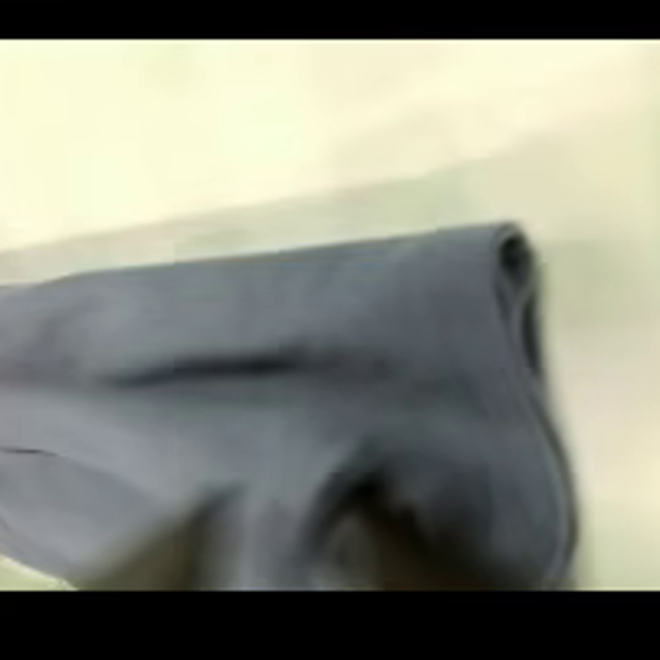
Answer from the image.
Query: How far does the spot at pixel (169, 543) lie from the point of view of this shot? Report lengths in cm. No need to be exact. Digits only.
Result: 15
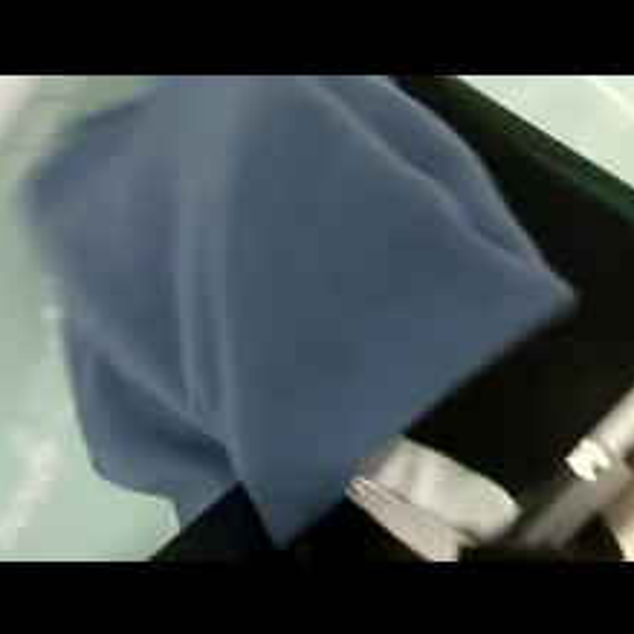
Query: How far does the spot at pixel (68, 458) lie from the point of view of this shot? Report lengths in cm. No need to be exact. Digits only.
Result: 50
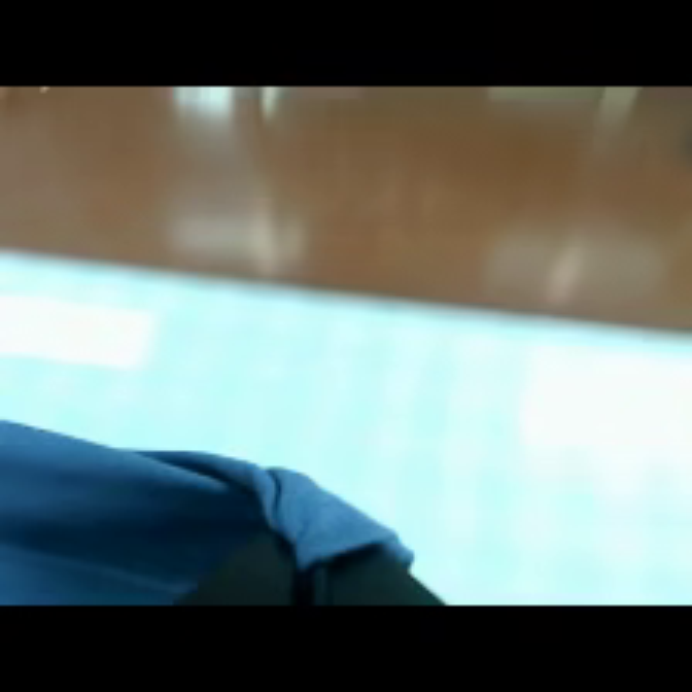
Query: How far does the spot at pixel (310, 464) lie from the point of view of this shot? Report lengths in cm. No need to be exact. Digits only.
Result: 74
